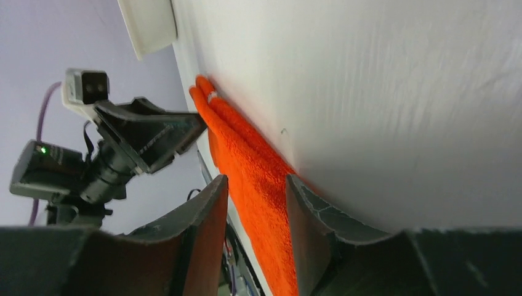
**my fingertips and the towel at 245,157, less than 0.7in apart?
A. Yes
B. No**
B

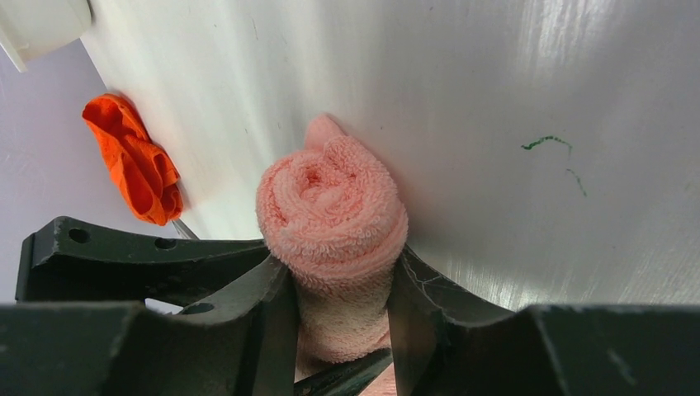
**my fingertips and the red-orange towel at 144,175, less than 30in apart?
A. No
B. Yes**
B

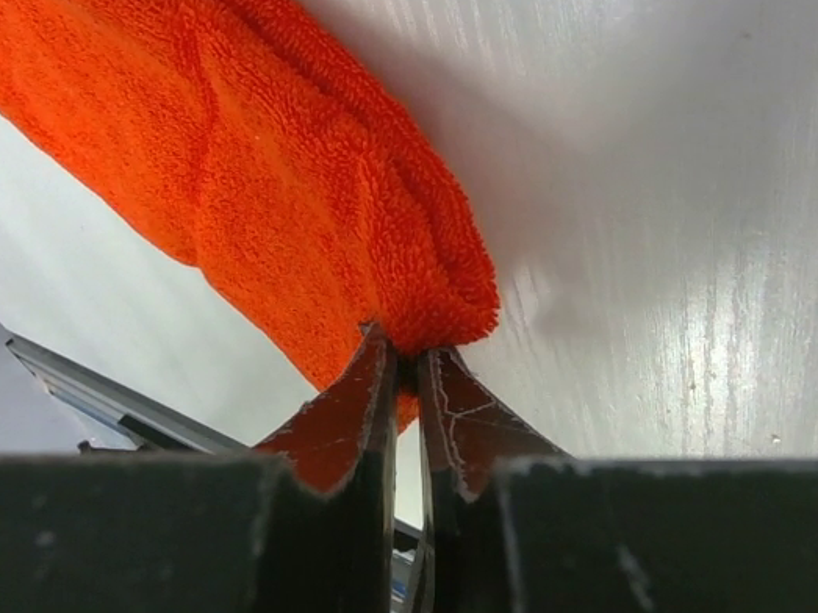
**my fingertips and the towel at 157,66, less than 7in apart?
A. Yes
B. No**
A

